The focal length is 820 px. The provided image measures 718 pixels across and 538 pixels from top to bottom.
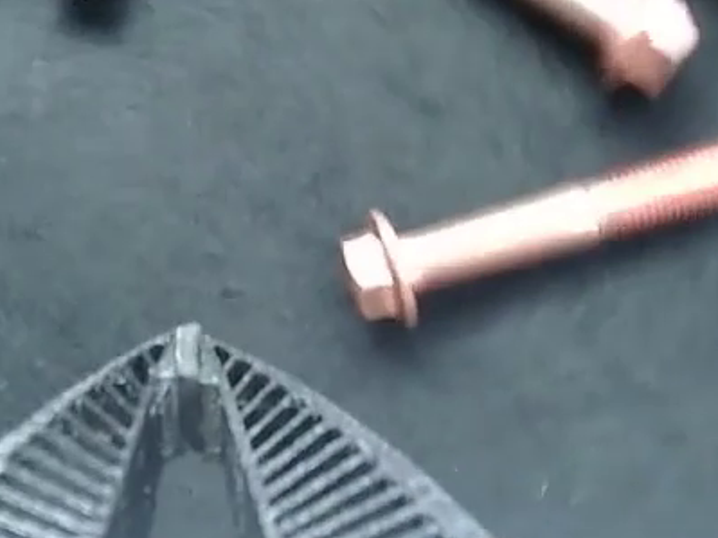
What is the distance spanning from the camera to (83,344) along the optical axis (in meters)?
0.15

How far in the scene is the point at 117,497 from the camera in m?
0.09

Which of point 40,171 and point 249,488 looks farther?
point 40,171

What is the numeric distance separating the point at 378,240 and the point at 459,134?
25 mm

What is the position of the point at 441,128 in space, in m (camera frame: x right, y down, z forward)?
(0.015, -0.025, 0.149)

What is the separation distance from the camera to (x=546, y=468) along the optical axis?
14.8cm

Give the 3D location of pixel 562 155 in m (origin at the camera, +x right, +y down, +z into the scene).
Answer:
(0.035, -0.020, 0.147)

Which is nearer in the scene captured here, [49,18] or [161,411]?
[161,411]

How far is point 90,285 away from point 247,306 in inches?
1.24

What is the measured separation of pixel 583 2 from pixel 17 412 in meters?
0.13

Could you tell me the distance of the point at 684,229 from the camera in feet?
0.48

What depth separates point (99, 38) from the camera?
155mm

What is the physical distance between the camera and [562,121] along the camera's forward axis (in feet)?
0.48

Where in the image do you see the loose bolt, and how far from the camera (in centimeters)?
[544, 231], 14.4 centimeters

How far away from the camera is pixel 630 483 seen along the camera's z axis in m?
0.15

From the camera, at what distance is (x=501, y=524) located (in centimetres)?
14.8

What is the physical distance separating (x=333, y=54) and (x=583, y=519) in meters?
0.09
